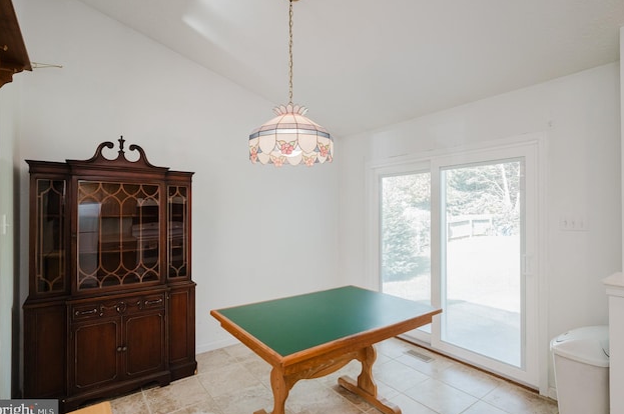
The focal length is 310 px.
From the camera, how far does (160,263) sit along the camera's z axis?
2.77 metres

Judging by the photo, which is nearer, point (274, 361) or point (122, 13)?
point (274, 361)

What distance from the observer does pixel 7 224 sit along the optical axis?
2109mm

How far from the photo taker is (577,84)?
2.42 m

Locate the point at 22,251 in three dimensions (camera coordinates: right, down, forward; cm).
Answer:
(-237, 36, 251)

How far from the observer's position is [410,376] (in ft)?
9.37

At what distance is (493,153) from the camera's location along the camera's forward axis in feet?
9.50

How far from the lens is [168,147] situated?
324 centimetres

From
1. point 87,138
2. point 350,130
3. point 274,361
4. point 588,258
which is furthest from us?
point 350,130

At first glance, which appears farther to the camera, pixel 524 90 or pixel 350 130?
pixel 350 130

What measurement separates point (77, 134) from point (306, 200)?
8.55 ft

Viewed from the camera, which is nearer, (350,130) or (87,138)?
(87,138)

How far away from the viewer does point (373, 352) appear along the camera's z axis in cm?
253

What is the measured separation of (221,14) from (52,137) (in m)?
1.81

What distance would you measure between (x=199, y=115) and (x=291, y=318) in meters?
2.49

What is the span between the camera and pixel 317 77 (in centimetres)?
324

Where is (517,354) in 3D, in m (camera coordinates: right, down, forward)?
(1.83, 1.32, 2.76)

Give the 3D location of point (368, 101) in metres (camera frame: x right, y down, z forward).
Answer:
(0.62, -1.18, 3.46)

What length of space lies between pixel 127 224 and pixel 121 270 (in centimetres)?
40

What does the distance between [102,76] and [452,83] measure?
10.7 feet

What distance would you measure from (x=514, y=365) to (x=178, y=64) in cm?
441

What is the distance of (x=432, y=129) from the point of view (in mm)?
3390

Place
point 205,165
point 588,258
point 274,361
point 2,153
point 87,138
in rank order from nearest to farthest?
point 274,361 < point 2,153 < point 588,258 < point 87,138 < point 205,165
